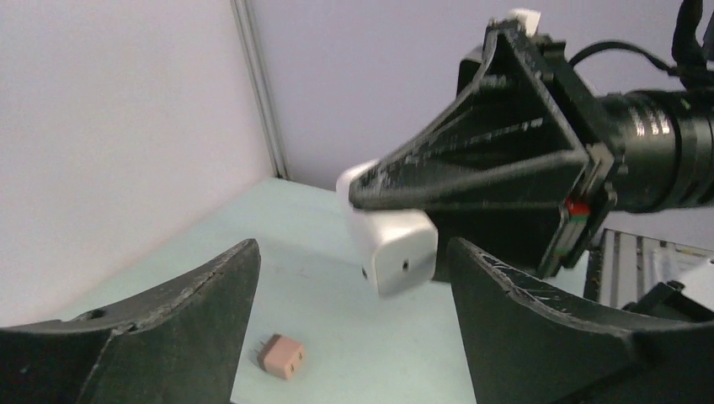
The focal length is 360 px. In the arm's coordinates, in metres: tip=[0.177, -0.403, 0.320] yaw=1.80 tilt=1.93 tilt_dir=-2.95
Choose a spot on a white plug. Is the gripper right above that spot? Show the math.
White plug: pixel (395, 236)
Going straight down, the gripper lands at: (353, 245)
Error right in the picture ≈ 0.017 m
Error up in the picture ≈ -0.011 m, ignoring height (the point only appears above the landing spot because of the viewpoint)
Picture right, in the arm's axes = (cos(yaw), sin(yaw)) = (cos(1.80), sin(1.80)) = (-0.227, 0.974)
Picture up, in the arm's axes = (-sin(yaw), cos(yaw)) = (-0.974, -0.227)
Move = error right × picture right + error up × picture up = 0.017 × (-0.227, 0.974) + (-0.011) × (-0.974, -0.227) = (0.007, 0.019) m
Goal = tip + move = (0.177, -0.403) + (0.007, 0.019) = (0.184, -0.384) m
Length of the move = √(0.007² + 0.019²) = 0.02025 m
Lined up (within 0.02 m)? 0.02025 ≥ 0.02, so no
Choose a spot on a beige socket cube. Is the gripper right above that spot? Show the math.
Beige socket cube: pixel (281, 357)
Going straight down, the gripper lands at: (353, 245)
Error right in the picture ≈ -0.119 m
Error up in the picture ≈ 0.164 m, ignoring height (the point only appears below the landing spot because of the viewpoint)
Picture right, in the arm's axes = (cos(yaw), sin(yaw)) = (cos(1.80), sin(1.80)) = (-0.227, 0.974)
Picture up, in the arm's axes = (-sin(yaw), cos(yaw)) = (-0.974, -0.227)
Move = error right × picture right + error up × picture up = -0.119 × (-0.227, 0.974) + 0.164 × (-0.974, -0.227) = (-0.133, -0.153) m
Goal = tip + move = (0.177, -0.403) + (-0.133, -0.153) = (0.044, -0.556) m
Length of the move = √((-0.133)² + (-0.153)²) = 0.203 m
Lined up (within 0.02 m)? 0.203 ≥ 0.02, so no
